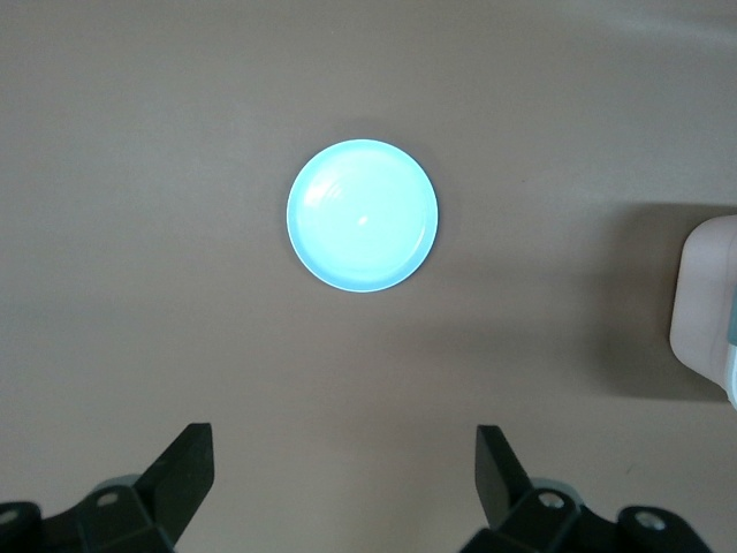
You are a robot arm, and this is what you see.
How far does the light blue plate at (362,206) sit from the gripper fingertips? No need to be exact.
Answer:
17 inches
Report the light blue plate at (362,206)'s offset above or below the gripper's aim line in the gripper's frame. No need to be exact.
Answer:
up by 5 inches
